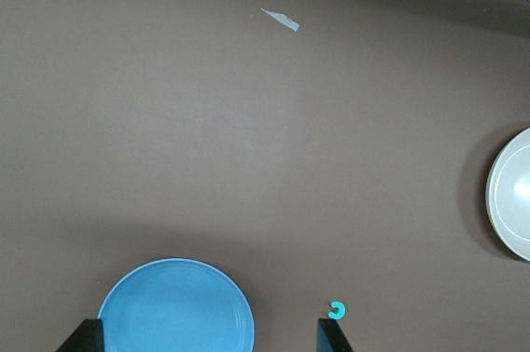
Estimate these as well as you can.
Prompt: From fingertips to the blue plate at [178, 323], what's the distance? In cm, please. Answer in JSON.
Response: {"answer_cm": 33.4}

